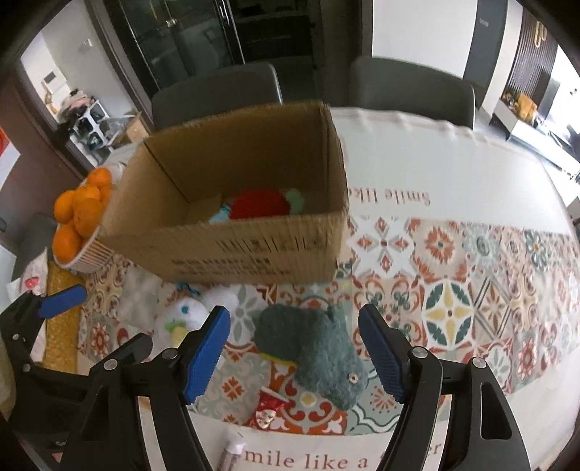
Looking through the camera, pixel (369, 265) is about 274 millimeters away.
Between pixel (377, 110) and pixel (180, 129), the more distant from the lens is pixel (377, 110).
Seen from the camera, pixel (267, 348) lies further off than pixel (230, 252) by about 59 millimeters.
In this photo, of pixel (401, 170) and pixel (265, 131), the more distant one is pixel (401, 170).
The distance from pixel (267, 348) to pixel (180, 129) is 275 millimeters.
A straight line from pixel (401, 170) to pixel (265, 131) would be 241 millimeters long.
